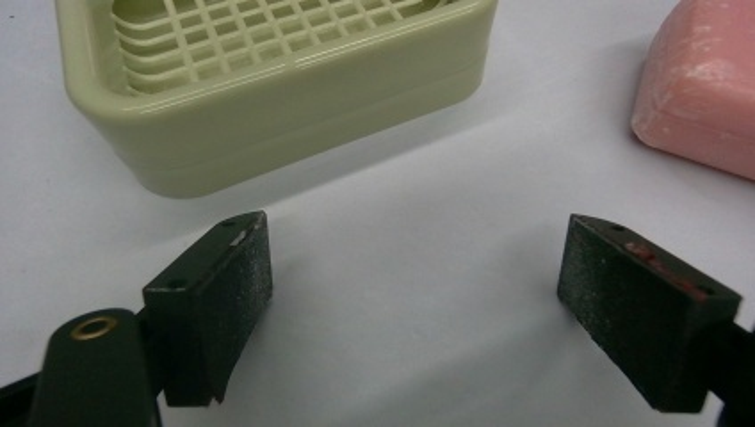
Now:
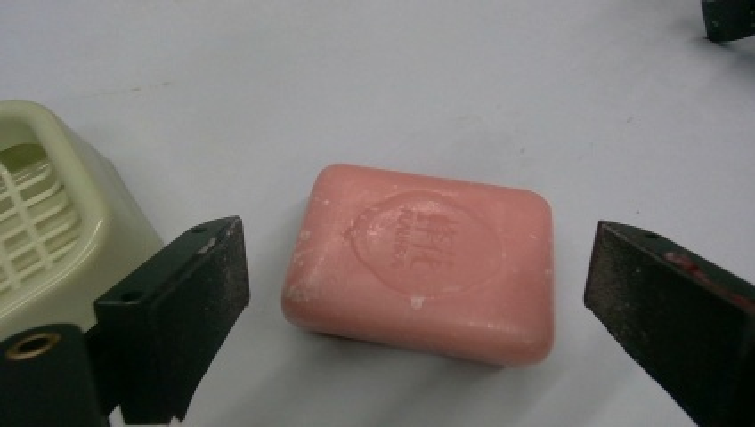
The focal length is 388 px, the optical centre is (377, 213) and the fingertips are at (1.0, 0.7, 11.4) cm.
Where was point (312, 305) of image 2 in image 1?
[721, 85]
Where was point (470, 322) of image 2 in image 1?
out of view
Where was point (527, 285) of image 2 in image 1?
out of view
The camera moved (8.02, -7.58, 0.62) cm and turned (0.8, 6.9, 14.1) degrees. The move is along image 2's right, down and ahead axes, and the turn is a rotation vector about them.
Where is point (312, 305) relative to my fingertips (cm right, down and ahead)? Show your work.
Match in image 1: (721, 85)
Lens distortion: small
Corrected for the turn = (721, 85) rotated by (-0.8, -6.9, -14.1) degrees = (608, 34)
Parallax in x = 608 - 312 = 296 px
Pixels from centre = 608 - 377 = 231 px
Depth = (focal length × move right - pixels from centre × move ahead) / parallax = (388 × 8.02 - 231 × 0.62) / 296 = (3111.76 - 143.22) / 296 = 2968.54 / 296 = 10.0 cm
Right of the camera = (x - centre x) × depth / focal length = (312 - 377) × 10.0 / 388 = -1.7 cm
Down from the camera = (y - centre y) × depth / focal length = (305 - 213) × 10.0 / 388 = 2.4 cm
From the fingertips = (right, down, depth) - fingertips = (-1.7, 2.4, 10.0) - (1.0, 0.7, 11.4) = (-2.7, 1.7, -1.4) cm
Between the fingers? maybe
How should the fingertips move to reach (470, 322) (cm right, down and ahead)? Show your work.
Match in image 1: out of view, so can't triangulate
Depth by eye ≈ 10.1 cm
Right of the camera = (x - centre x) × depth / focal length = (470 - 377) × 10.1 / 388 = 2.4 cm
Down from the camera = (y - centre y) × depth / focal length = (322 - 213) × 10.1 / 388 = 2.8 cm
From the fingertips = (right, down, depth) - fingertips = (2.4, 2.8, 10.1) - (1.0, 0.7, 11.4) = (1.4, 2.1, -1.3) cm
Between the fingers? maybe
